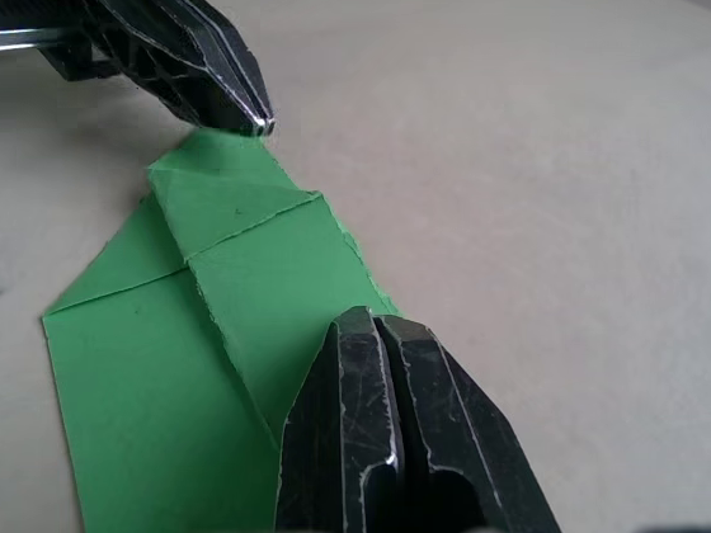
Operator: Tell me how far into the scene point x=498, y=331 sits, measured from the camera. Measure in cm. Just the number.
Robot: 10.8
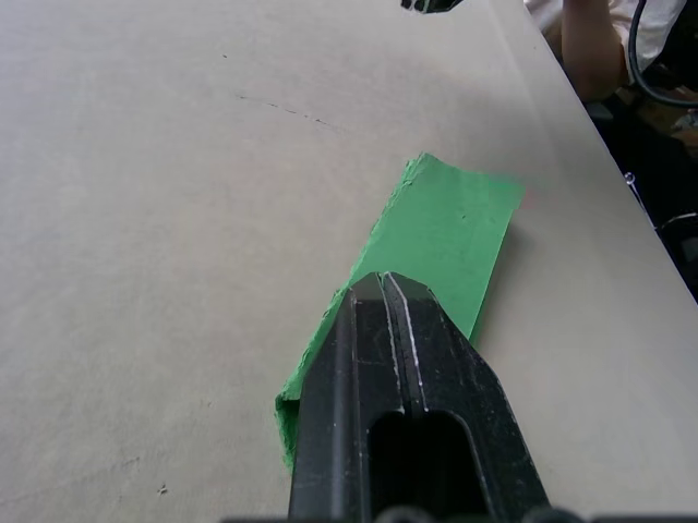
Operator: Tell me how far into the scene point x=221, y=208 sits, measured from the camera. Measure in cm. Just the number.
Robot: 11.3
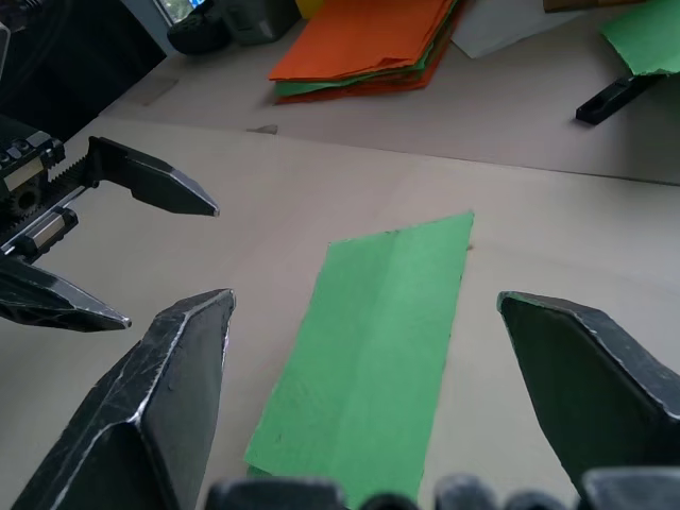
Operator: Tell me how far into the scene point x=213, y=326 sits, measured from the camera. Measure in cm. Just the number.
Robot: 8.9
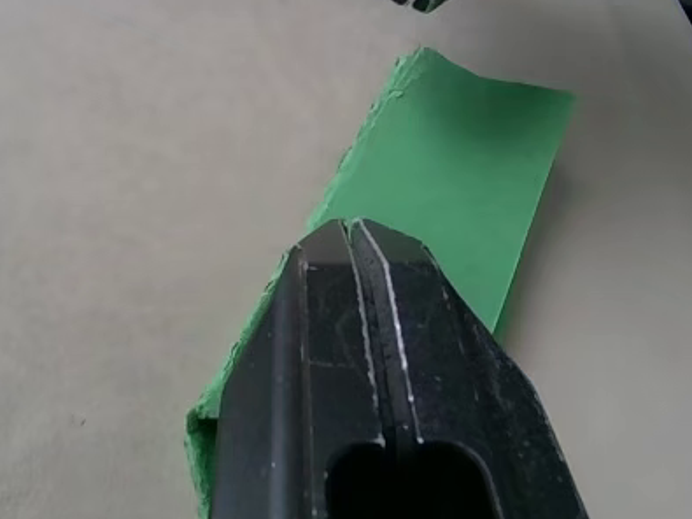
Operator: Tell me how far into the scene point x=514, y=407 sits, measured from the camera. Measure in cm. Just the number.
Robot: 6.6
